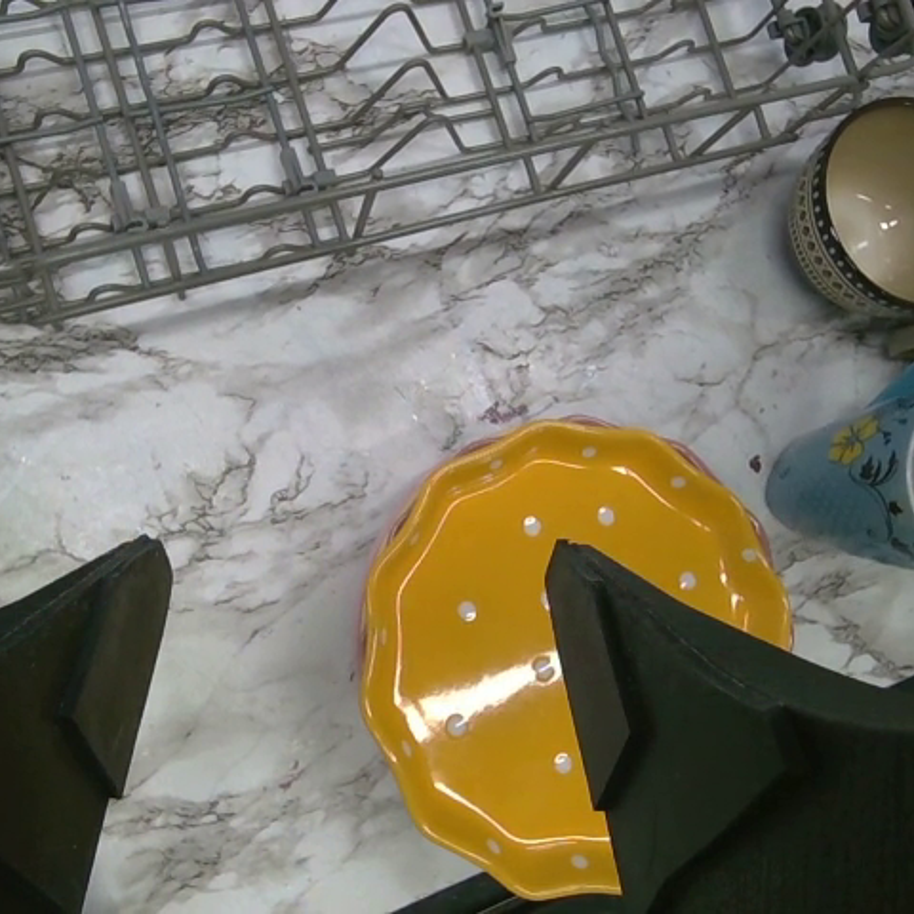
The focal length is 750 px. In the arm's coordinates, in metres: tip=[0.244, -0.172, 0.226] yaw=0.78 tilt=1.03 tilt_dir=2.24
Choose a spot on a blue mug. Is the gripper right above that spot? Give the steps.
Blue mug: at (890, 484)
Going straight down, the gripper lands at: (296, 571)
Gap right in the picture ≈ 0.241 m
Gap up in the picture ≈ 0.035 m
Picture right, in the arm's axes = (cos(yaw), sin(yaw)) = (cos(0.78), sin(0.78)) = (0.711, 0.703)
Picture up, in the arm's axes = (-sin(yaw), cos(yaw)) = (-0.703, 0.711)
Move = gap right × picture right + gap up × picture up = 0.241 × (0.711, 0.703) + 0.035 × (-0.703, 0.711) = (0.147, 0.194) m
Goal = tip + move = (0.244, -0.172) + (0.147, 0.194) = (0.391, 0.022) m
Length of the move = √(0.147² + 0.194²) = 0.243 m
Lined up (within 0.02 m)? 0.243 ≥ 0.02, so no
